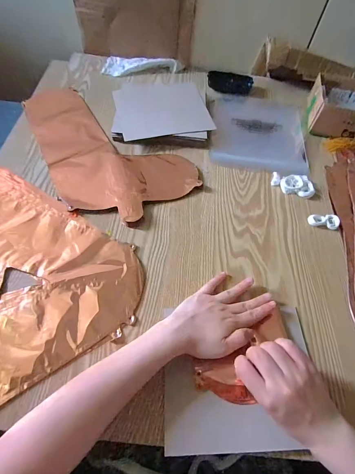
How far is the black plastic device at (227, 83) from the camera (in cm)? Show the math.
Edge pixels: (207, 80), (252, 85)
Physical size ≈ 11.4 cm
Size in pixels = √((252 − 207)² + (85 − 80)²) = 45 px
Focal length ≈ 260 px
Depth = focal length × physical size ÷ size in pixels = 260 × 11.4 ÷ 45 = 65.9 cm
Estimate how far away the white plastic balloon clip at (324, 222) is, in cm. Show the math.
Edge pixels: (307, 222), (340, 222)
Physical size ≈ 5.7 cm
Size in pixels = 340 − 307 = 33 px
Depth = focal length × physical size ÷ size in pixels = 260 × 5.7 ÷ 33 = 44.9 cm
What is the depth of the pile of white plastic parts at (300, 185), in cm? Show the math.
Edge pixels: (279, 185), (314, 187)
Physical size ≈ 6.5 cm
Size in pixels = √((314 − 279)² + (187 − 185)²) = 35 px
Depth = focal length × physical size ÷ size in pixels = 260 × 6.5 ÷ 35 = 48.3 cm
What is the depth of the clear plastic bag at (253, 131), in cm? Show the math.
Edge pixels: (211, 136), (303, 136)
Physical size ≈ 20.3 cm
Size in pixels = 303 − 211 = 92 px
Depth = focal length × physical size ÷ size in pixels = 260 × 20.3 ÷ 92 = 57.4 cm
